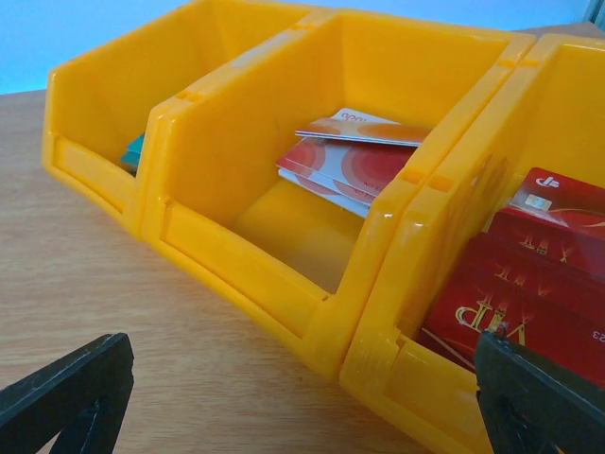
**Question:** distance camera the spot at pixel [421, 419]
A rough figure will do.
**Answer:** approximately 11 cm

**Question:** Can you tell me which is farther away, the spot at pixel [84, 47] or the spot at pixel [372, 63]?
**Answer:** the spot at pixel [84, 47]

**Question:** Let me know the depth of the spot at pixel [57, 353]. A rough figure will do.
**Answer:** approximately 18 cm

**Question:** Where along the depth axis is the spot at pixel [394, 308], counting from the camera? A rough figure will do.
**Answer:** approximately 11 cm

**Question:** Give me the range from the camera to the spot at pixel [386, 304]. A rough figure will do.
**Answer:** approximately 11 cm

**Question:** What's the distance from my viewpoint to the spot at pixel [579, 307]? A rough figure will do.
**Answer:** approximately 14 cm

